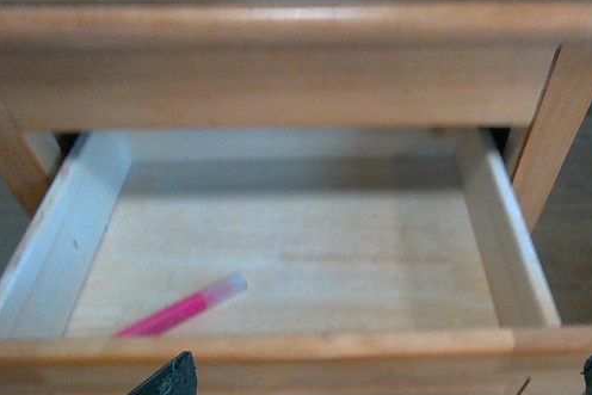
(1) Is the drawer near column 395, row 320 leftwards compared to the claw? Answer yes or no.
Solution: no
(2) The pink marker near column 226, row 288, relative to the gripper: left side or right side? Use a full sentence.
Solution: For alignment with the pink marker near column 226, row 288, the direction of travel is left.
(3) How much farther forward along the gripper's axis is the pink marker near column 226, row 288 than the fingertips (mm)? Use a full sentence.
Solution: In the pointing direction, the distance still to close between the jaws and the pink marker near column 226, row 288 is 237mm.
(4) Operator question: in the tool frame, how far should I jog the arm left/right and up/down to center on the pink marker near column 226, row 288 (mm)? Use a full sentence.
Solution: Aligning the claw with the pink marker near column 226, row 288 in the gripper's frame takes 100mm to the left and 139mm down.
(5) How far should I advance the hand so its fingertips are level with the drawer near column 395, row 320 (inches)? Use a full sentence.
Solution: In the pointing direction, the distance still to close between the jaws and the drawer near column 395, row 320 is 8.6in.
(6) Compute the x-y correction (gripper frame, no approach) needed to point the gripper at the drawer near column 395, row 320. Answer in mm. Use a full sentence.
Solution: In the end effector's frame, pointing the fingers straight at the drawer near column 395, row 320 calls for a shift of 33mm to the right and 156mm down.
